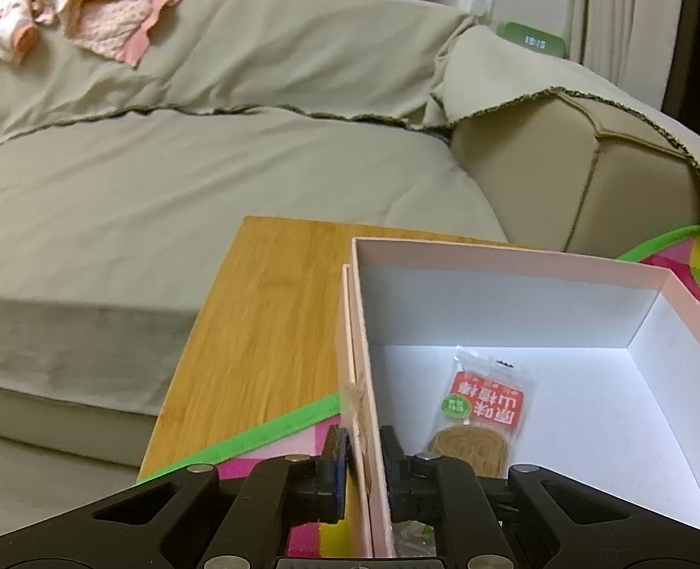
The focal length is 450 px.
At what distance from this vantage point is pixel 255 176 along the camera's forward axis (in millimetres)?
574

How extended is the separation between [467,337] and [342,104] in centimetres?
75.4

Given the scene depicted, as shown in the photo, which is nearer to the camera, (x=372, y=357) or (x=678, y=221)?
(x=372, y=357)

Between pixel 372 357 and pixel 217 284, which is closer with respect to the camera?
pixel 372 357

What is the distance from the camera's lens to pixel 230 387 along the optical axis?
218 mm

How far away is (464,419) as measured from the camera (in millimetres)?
188

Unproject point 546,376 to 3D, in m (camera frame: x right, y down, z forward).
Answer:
(0.104, 0.047, 0.216)

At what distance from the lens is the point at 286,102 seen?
0.86 m

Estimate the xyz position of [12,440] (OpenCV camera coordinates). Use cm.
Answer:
(-64.7, 27.6, 63.1)

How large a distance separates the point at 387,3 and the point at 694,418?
885 mm

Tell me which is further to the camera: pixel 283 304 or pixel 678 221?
pixel 678 221

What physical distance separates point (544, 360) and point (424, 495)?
164mm

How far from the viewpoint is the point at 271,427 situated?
194 millimetres

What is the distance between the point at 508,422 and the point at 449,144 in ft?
2.33

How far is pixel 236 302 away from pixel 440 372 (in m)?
0.14

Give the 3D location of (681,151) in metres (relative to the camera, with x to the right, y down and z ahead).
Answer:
(0.307, -0.134, 0.320)

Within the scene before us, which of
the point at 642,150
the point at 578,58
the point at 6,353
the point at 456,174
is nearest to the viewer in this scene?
the point at 642,150

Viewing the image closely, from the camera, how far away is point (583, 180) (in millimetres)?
356

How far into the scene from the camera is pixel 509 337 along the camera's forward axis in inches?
8.91

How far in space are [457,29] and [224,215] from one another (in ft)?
2.10

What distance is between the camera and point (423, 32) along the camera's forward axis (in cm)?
79.6

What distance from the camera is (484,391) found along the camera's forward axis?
0.20 meters

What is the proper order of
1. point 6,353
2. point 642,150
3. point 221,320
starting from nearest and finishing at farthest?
point 221,320
point 642,150
point 6,353
